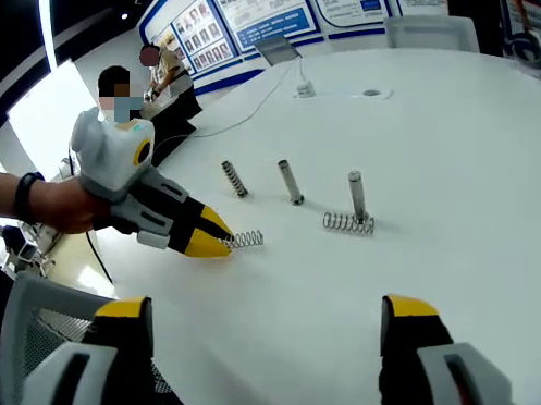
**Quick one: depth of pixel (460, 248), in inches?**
5.8 in

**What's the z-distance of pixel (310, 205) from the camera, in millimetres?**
262 mm

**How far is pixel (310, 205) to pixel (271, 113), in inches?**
13.7 in

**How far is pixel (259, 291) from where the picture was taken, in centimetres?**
20.4 cm

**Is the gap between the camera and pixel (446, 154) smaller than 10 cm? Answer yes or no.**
no

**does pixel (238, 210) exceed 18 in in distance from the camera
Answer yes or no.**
no

